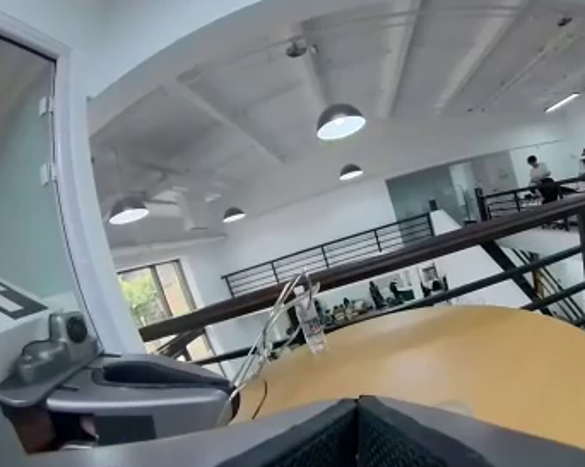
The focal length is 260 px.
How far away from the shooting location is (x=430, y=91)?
473.4cm

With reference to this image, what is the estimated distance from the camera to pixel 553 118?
4393 mm

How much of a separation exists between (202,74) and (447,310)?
3.65 m

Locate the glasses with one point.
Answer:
(267, 322)

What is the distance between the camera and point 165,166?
489.8 centimetres

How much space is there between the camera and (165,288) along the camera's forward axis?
6115 millimetres

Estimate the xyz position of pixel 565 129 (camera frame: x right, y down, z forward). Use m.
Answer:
(6.892, -3.160, 4.272)

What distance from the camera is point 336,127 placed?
98.74 inches

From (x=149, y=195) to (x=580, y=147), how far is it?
9.73 meters

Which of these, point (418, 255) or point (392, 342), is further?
point (418, 255)

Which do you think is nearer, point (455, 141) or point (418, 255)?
point (418, 255)

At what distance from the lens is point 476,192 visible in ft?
17.11

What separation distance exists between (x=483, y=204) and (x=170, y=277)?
308.18 inches

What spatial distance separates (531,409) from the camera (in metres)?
0.24

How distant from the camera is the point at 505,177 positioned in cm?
498.7

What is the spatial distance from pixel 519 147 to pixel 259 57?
6.22m

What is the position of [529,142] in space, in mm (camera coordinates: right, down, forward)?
(5761, -2578, 4686)

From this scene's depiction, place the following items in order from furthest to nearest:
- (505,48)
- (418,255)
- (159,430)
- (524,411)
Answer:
(505,48) > (418,255) > (524,411) > (159,430)
